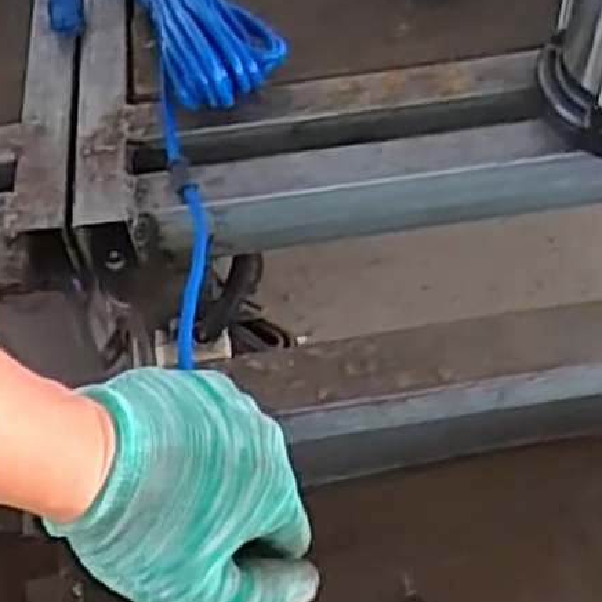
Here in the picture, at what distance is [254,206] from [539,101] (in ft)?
0.672

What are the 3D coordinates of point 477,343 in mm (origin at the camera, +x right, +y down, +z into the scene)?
(99, 23, 565)

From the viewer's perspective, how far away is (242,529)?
0.438 metres

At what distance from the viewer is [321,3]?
30.19 inches

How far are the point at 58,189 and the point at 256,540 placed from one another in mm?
298

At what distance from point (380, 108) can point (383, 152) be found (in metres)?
0.049

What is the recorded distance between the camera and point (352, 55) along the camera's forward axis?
0.709 meters

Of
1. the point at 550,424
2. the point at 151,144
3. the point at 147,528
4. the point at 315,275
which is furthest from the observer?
the point at 315,275

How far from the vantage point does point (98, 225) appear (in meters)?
0.637

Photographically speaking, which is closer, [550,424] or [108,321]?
[550,424]

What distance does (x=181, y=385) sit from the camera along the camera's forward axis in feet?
1.592

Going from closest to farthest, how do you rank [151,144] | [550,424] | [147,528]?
[147,528], [550,424], [151,144]

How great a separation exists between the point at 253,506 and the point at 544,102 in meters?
0.362

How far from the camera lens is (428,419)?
574 millimetres

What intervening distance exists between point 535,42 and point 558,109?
79 mm

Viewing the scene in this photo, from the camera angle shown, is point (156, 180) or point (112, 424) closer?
point (112, 424)

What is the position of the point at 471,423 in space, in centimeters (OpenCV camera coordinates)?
(10.0, 7.1, 58.7)

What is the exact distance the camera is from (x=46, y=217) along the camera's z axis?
2.085 ft

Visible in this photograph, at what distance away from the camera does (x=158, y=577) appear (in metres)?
0.428

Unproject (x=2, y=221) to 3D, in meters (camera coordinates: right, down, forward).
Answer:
(-0.192, -0.051, 0.638)

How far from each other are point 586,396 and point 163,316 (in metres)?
0.303

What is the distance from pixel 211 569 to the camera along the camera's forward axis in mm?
428

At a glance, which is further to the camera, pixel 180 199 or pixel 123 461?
pixel 180 199
